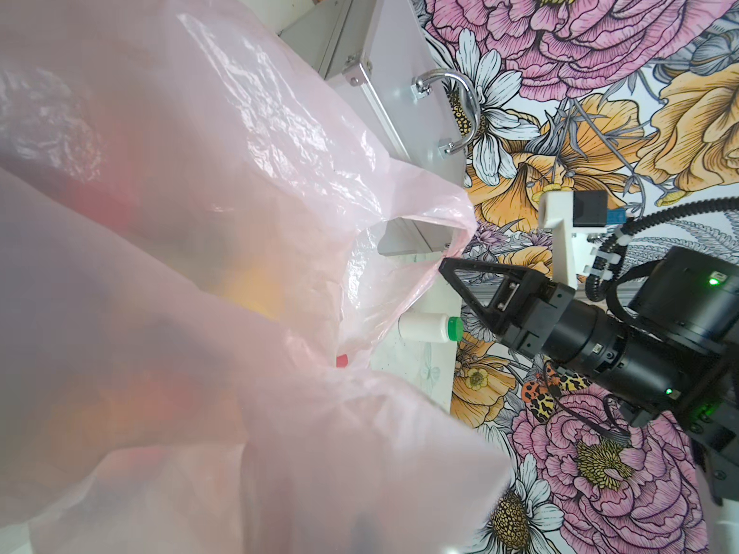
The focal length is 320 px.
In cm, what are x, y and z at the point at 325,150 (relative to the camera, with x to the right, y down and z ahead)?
(-2.4, -6.2, 16.4)

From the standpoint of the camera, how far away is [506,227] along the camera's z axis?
81.1 cm

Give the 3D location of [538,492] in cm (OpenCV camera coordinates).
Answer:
(37.3, 45.4, 77.9)

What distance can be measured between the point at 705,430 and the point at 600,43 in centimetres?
46.3

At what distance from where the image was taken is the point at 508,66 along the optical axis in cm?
52.4

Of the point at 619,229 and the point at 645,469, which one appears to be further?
the point at 645,469

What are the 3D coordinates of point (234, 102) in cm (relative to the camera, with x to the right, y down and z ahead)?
(-5.7, -6.8, 12.6)

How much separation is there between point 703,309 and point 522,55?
1.342 ft

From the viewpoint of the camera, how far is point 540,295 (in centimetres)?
31.7

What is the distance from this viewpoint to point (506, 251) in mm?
885

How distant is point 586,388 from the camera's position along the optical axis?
84.2cm

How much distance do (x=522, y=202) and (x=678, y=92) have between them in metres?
0.27

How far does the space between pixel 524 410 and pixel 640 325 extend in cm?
64.5

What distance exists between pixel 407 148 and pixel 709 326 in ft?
0.87

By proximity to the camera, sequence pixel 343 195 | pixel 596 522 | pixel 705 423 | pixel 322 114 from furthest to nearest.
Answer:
pixel 596 522 → pixel 705 423 → pixel 343 195 → pixel 322 114

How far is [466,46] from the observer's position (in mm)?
509

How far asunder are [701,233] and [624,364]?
2.068ft

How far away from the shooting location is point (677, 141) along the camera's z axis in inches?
22.70

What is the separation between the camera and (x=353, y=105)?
0.855ft

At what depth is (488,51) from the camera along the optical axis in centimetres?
50.9

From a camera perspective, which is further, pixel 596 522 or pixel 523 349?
pixel 596 522

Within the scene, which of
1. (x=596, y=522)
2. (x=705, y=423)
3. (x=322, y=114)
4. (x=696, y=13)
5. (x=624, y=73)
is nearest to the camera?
(x=322, y=114)

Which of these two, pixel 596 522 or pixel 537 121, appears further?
pixel 596 522
